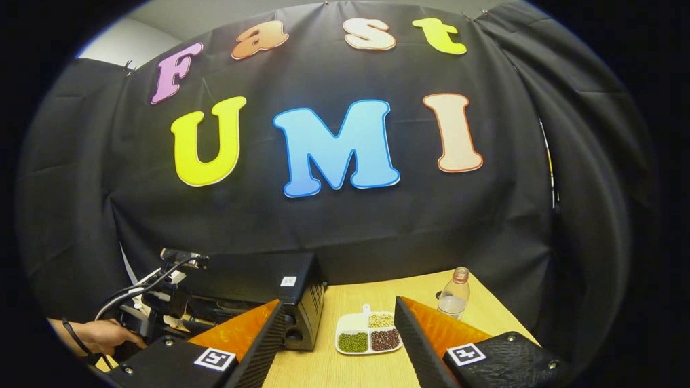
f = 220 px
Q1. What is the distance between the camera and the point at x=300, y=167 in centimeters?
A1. I'd estimate 59.8 centimetres.

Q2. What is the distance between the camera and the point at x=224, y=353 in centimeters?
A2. I'd estimate 5.7 centimetres.

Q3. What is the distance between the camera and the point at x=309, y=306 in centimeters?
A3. I'd estimate 39.0 centimetres.

